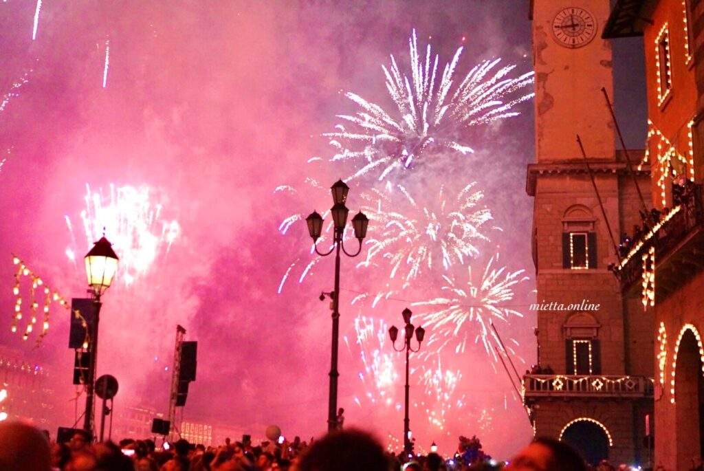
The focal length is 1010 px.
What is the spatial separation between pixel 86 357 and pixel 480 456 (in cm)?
1339

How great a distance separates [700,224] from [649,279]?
16.7 feet

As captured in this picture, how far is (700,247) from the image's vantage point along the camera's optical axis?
74.1 ft

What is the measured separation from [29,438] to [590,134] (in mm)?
46916

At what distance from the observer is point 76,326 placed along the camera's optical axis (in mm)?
16891

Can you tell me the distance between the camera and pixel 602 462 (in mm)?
31922

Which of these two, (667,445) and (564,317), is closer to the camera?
(667,445)

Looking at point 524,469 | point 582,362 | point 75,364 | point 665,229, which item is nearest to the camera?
point 524,469

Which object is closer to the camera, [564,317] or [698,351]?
[698,351]

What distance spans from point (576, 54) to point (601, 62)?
128 centimetres

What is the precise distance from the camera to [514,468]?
14.2ft

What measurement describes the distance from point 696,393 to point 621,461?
2001cm

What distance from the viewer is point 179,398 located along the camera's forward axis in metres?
22.7

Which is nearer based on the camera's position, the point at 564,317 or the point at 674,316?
the point at 674,316

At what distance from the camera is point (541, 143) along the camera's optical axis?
48688 mm

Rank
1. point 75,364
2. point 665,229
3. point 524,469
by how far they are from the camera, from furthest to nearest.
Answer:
point 665,229 > point 75,364 > point 524,469

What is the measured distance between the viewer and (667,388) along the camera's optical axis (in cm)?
2744

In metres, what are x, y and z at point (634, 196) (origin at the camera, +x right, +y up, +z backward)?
(13.38, 1.85, -47.62)

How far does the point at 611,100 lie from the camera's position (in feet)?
161

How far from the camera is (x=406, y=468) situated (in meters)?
12.8

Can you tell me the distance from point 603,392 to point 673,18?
22.1 meters

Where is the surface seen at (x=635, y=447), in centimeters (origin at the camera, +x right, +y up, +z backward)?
(1268, -950, -4503)

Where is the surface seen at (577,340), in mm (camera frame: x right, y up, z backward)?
(10370, -4845, -46375)
